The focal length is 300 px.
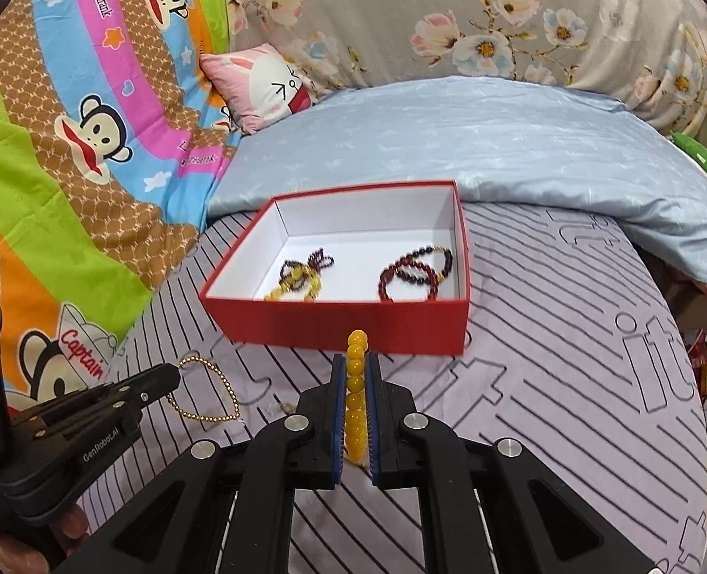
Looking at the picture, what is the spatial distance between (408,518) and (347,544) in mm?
44

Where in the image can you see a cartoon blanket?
[62,156]

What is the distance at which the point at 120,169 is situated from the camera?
0.431 metres

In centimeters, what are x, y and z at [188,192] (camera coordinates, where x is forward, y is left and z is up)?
(51.4, 32.5, 18.7)

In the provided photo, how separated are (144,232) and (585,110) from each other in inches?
47.32

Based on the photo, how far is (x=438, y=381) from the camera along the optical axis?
219mm

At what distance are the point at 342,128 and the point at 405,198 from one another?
416mm

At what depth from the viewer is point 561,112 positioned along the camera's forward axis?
0.583 meters

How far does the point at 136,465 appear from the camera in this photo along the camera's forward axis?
0.200 m

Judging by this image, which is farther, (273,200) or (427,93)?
(427,93)

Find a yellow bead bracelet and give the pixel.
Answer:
(355, 385)

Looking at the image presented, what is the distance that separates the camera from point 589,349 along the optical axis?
19.6 centimetres

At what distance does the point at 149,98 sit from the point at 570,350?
89.5 centimetres

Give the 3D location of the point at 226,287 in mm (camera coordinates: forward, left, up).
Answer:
(290, 130, 0)

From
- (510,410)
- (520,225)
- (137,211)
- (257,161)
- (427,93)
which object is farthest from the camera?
(427,93)

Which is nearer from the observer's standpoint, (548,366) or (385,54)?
(548,366)

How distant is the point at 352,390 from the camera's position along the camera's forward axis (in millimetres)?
115

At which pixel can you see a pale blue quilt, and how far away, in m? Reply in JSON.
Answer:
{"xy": [477, 137], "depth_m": 0.481}

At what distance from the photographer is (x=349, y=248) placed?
0.361 metres

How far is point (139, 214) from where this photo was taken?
17.37 inches
